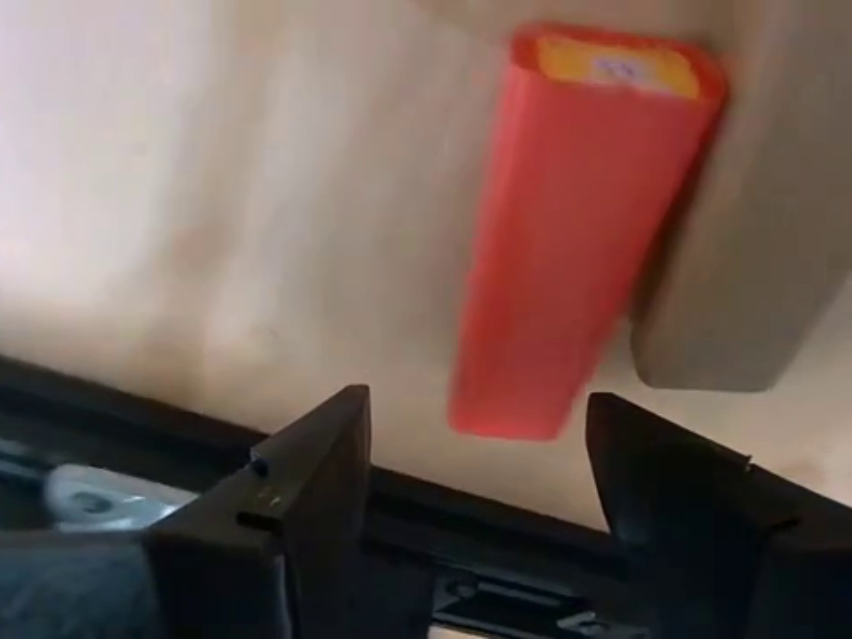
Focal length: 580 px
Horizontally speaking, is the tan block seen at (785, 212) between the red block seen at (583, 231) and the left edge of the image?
no
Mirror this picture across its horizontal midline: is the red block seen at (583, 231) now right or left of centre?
right
